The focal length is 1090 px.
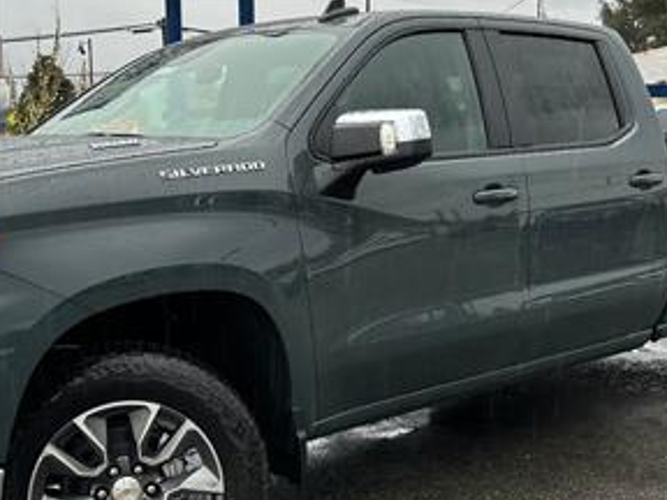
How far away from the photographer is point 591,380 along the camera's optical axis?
6.77 meters

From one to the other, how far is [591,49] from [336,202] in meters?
2.03

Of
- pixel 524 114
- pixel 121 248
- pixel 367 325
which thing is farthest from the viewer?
pixel 524 114

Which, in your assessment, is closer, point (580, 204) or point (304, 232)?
point (304, 232)

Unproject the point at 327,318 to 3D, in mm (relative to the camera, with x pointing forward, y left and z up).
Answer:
(3665, 21, -230)

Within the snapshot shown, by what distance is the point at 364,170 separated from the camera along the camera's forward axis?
145 inches

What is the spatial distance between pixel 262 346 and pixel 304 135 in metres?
0.72

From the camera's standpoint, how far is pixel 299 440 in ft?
12.1

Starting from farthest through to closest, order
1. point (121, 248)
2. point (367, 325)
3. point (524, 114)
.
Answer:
point (524, 114) > point (367, 325) > point (121, 248)

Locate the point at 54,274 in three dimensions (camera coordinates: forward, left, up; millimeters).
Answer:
(3002, 778, -68)

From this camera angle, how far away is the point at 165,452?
327cm

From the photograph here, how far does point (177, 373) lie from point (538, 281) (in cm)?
179

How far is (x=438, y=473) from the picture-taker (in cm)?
492

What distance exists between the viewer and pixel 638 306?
505 cm

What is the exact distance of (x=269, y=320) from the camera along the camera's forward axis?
355 centimetres

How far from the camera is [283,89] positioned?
3.86 meters

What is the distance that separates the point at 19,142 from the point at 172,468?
1.35m

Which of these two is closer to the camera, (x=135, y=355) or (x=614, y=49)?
(x=135, y=355)

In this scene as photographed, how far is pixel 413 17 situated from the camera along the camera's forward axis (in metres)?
4.27

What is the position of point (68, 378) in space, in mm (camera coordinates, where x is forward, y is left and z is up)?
(3165, 780, -378)

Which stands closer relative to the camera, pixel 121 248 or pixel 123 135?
pixel 121 248

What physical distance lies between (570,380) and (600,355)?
1.81 meters

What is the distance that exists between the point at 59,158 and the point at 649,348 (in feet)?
18.5
